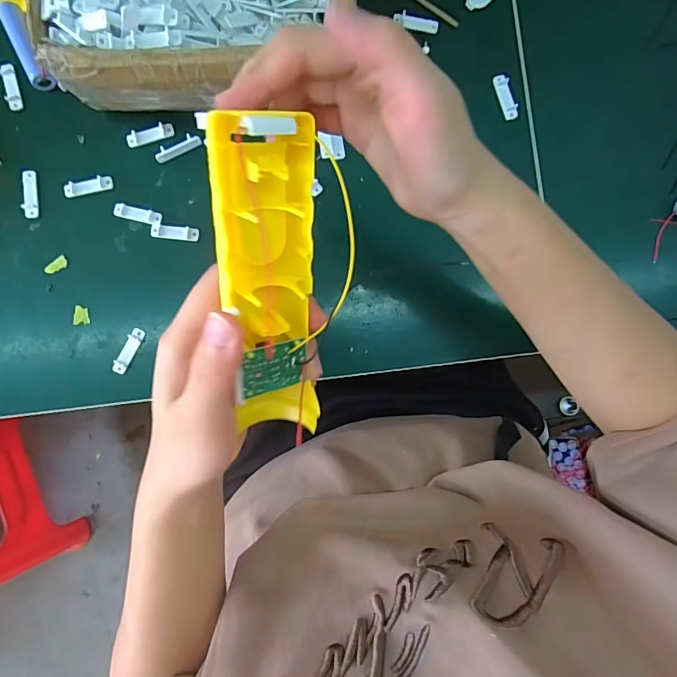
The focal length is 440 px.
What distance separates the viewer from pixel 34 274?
0.349m

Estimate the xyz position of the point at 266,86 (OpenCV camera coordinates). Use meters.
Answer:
(-0.030, -0.106, 0.186)

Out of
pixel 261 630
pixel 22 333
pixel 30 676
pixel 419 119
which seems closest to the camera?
pixel 419 119

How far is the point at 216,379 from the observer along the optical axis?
7.44 inches

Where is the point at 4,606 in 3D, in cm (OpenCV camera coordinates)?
(-79.0, 63.6, 104.9)

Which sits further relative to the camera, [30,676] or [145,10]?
[30,676]

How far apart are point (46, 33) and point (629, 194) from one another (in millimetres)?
440

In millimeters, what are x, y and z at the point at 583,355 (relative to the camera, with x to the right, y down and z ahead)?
(148, 10, 268)

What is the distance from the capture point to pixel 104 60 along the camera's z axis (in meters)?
0.279

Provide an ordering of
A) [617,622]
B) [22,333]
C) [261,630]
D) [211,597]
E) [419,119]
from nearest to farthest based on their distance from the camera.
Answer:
[419,119], [617,622], [261,630], [211,597], [22,333]

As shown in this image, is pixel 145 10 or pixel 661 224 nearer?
pixel 145 10

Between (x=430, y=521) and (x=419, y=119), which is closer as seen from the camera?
(x=419, y=119)

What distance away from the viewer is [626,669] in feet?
0.587

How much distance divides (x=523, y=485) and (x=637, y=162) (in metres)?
0.272

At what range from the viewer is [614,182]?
0.355 m

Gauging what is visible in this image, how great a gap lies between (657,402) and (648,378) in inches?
0.66

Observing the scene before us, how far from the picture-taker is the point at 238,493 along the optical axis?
0.422 metres

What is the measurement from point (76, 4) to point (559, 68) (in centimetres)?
35.8

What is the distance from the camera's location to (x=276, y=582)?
0.968ft

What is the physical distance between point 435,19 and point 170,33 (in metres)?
0.212

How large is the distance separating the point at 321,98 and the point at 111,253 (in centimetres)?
22.1

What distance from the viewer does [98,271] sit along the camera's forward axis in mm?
351

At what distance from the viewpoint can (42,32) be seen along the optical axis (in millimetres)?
292
